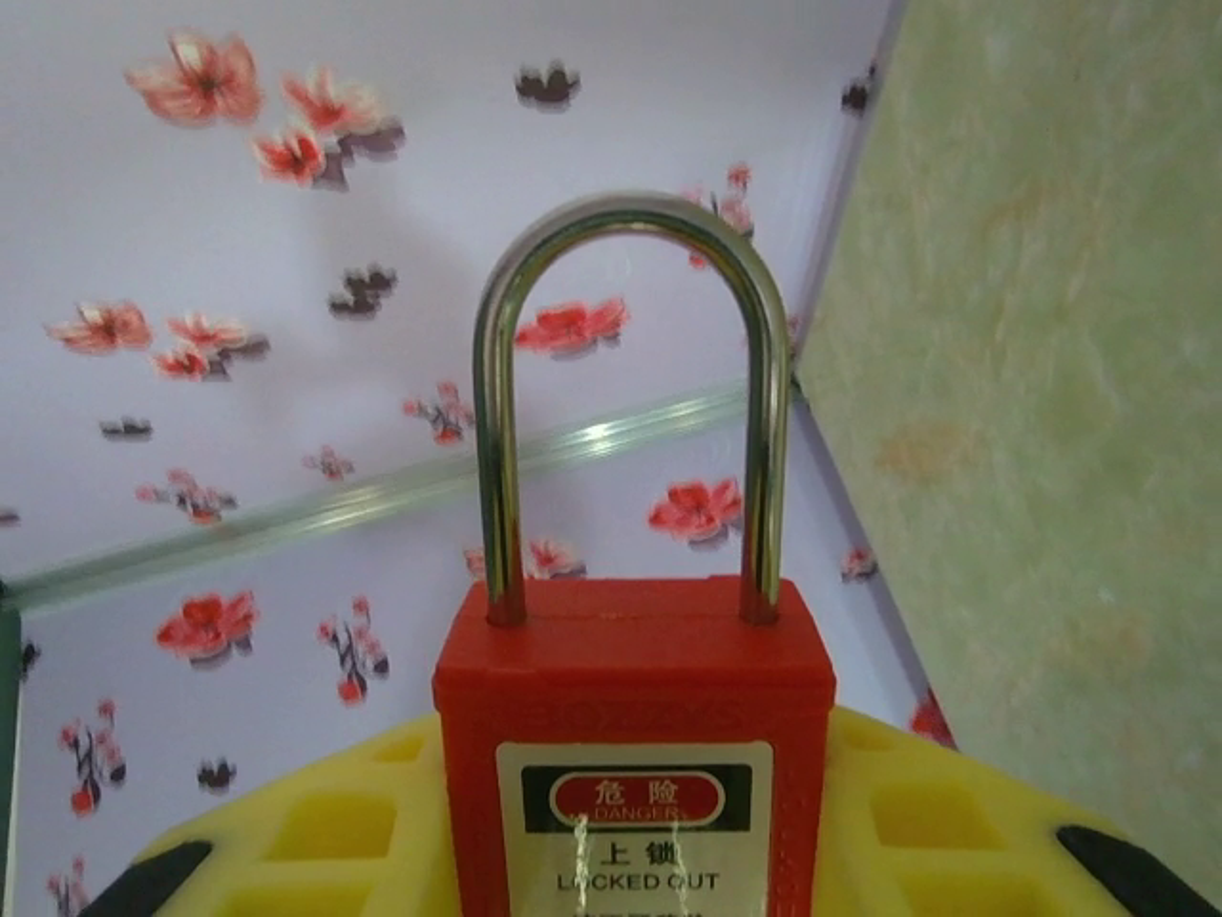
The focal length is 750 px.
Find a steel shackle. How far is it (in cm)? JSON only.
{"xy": [608, 214], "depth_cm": 7.9}
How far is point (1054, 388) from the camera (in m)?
0.407
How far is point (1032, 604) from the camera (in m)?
0.485
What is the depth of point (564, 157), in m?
0.536
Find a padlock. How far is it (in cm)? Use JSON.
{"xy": [634, 725], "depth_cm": 7.2}
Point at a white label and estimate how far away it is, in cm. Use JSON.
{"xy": [617, 830], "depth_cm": 6.4}
